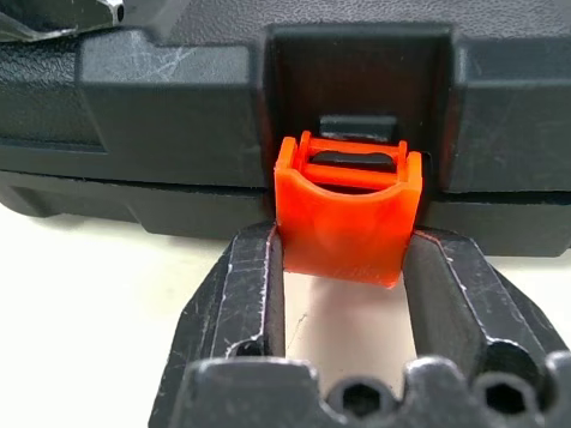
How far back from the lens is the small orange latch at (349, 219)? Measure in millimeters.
About 91 mm.
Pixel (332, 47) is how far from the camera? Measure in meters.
About 0.087 m.
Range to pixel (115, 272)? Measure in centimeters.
About 13.7 cm.
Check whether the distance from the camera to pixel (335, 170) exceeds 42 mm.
Yes.
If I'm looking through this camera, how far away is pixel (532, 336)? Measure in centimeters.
About 6.1 cm.
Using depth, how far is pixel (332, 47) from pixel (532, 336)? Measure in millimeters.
About 58 mm.
